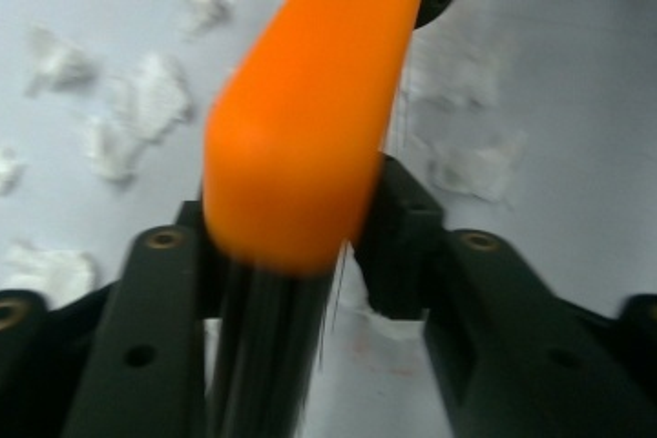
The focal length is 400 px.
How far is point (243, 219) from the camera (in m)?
0.077
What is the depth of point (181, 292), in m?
0.067
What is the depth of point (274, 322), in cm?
8.3
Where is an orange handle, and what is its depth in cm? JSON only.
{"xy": [298, 117], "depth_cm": 7.6}
